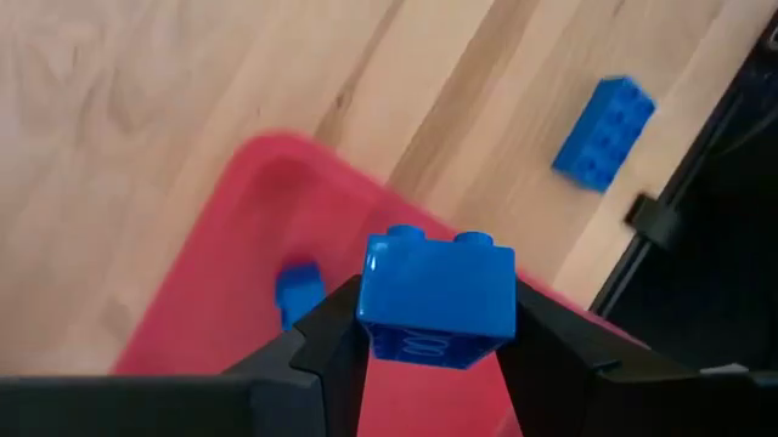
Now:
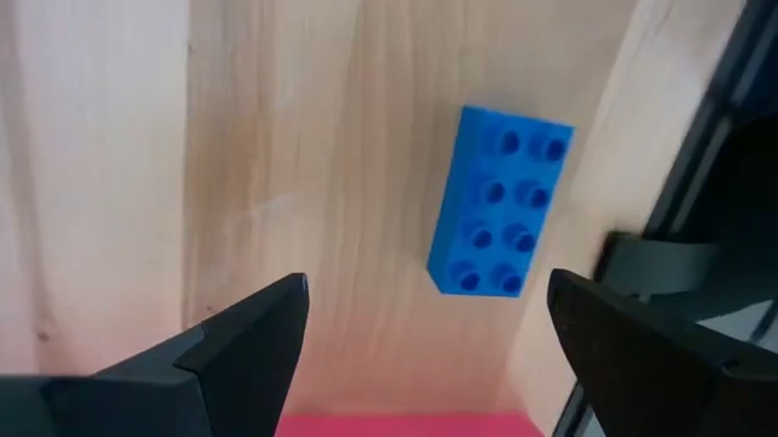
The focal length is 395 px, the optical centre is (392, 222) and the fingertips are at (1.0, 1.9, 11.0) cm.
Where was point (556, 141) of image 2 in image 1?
[650, 105]
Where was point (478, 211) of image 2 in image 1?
[606, 128]
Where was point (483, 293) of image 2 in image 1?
[590, 181]
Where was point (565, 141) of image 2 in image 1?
[654, 106]
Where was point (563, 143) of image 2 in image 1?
[653, 107]
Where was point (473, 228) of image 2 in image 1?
[601, 136]
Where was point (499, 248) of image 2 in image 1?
[608, 155]
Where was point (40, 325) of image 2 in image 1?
[343, 91]
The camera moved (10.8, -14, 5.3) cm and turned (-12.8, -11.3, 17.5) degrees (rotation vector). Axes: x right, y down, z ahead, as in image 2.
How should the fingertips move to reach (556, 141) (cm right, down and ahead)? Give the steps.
Match in image 1: (650, 105)
Lens distortion: small
Corrected for the turn = (650, 105) rotated by (12.8, 11.3, -17.5) degrees = (745, -145)
Disparity in y = -145 − 141 = -286 px
Pixels from centre = -145 − 222 = -367 px
Depth = (focal length × move down − pixels from centre × move ahead) ÷ disparity = (395 × (-14) − (-367) × 5.3) ÷ (-286) = (-5530 − (-1945.1)) ÷ (-286) = -3584.9 ÷ (-286) = 12.5 cm
Right of the camera = (x − centre x) × depth ÷ focal length = (556 − 392) × 12.5 ÷ 395 = 5.2 cm
Down from the camera = (y − centre y) × depth ÷ focal length = (141 − 222) × 12.5 ÷ 395 = -2.6 cm
Offset = (right, down, depth) − fingertips = (5.2, -2.6, 12.5) − (1.0, 1.9, 11.0) = (4.2, -4.5, 1.5) cm
Between the fingers? no
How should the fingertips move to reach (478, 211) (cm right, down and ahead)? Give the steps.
Match in image 1: (606, 128)
Lens distortion: small
Corrected for the turn = (606, 128) rotated by (12.8, 11.3, -17.5) degrees = (686, -86)
Disparity in y = -86 − 211 = -297 px
Pixels from centre = -86 − 222 = -308 px
Depth = (focal length × move down − pixels from centre × move ahead) ÷ disparity = (395 × (-14) − (-308) × 5.3) ÷ (-297) = (-5530 − (-1632.4)) ÷ (-297) = -3897.6 ÷ (-297) = 13.1 cm
Right of the camera = (x − centre x) × depth ÷ focal length = (478 − 392) × 13.1 ÷ 395 = 2.9 cm
Down from the camera = (y − centre y) × depth ÷ focal length = (211 − 222) × 13.1 ÷ 395 = -0.4 cm
Offset = (right, down, depth) − fingertips = (2.9, -0.4, 13.1) − (1.0, 1.9, 11.0) = (1.9, -2.3, 2.1) cm
Between the fingers? no
